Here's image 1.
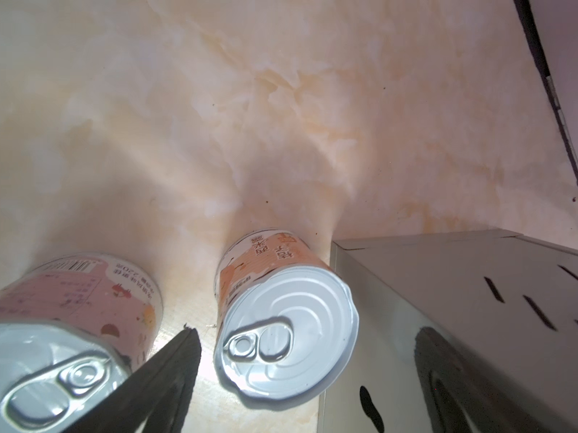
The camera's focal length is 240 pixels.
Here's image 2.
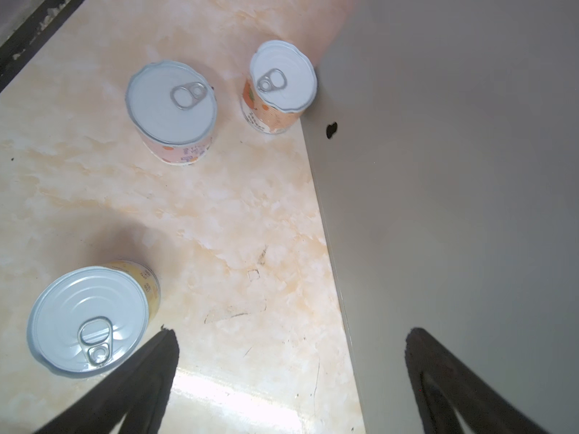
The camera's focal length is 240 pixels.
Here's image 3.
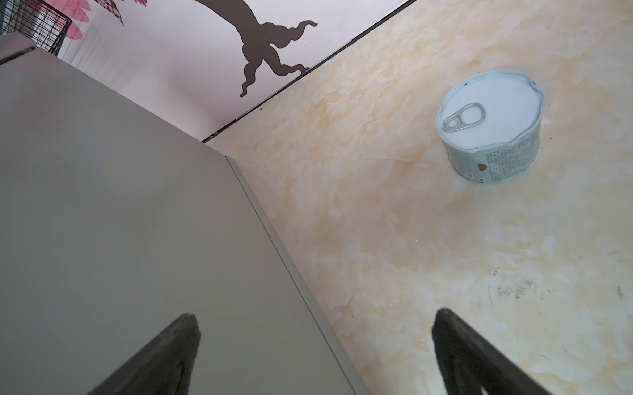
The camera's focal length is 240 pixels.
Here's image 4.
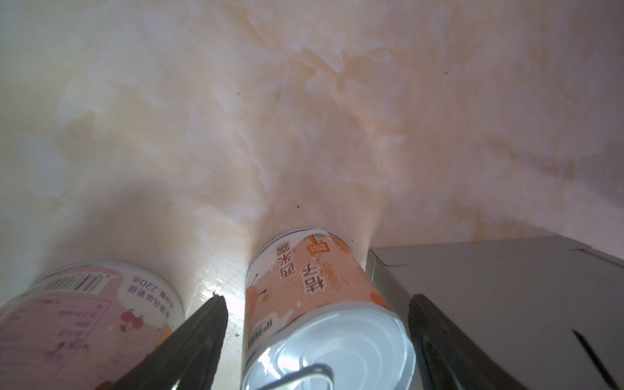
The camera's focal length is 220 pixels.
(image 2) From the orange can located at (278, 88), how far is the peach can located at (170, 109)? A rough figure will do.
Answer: 11 centimeters
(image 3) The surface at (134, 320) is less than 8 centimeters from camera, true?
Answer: no
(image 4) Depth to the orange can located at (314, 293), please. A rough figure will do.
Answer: 9 centimeters
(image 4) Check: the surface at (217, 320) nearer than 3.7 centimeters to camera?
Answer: no
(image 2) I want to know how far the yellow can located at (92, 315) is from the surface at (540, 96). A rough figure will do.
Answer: 30 centimeters
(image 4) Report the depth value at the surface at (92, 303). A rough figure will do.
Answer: 9 centimeters
